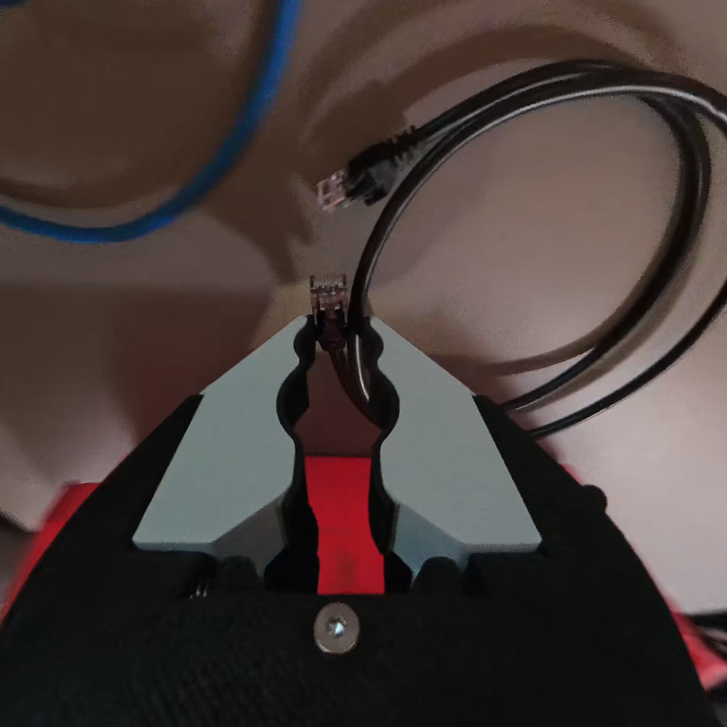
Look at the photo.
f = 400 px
Which is farther out, point (564, 513) or point (238, 70)?
Answer: Point (238, 70).
Which is farther out, point (271, 450) or point (9, 306)?
Answer: Point (9, 306).
Which is farther out, point (259, 180) or point (229, 293)?
Answer: Point (229, 293).
Checking: how far is point (608, 278) from my camera right now?
Answer: 175 millimeters.
Could you tell me how far apart point (564, 513) and point (229, 293) really are?
Answer: 150 millimeters.
Point (259, 180) and point (9, 306): distance?
Answer: 134 millimeters.
